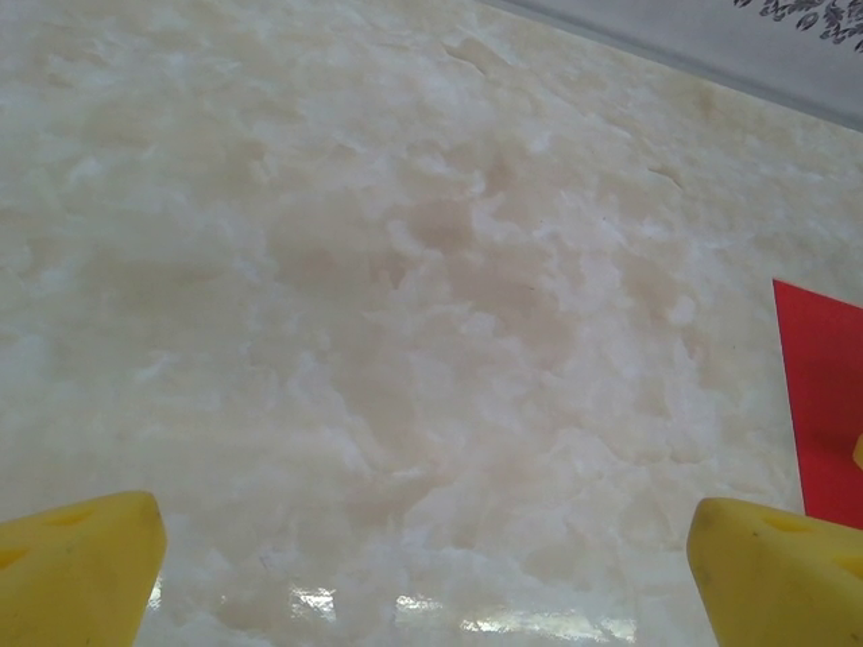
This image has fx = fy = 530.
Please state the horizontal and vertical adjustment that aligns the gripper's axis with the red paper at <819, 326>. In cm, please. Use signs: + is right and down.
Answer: 25.9, 7.9
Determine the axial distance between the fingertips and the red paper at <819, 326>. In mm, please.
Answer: 244
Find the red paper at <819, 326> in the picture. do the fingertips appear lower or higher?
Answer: lower
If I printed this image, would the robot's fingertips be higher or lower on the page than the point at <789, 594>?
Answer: higher
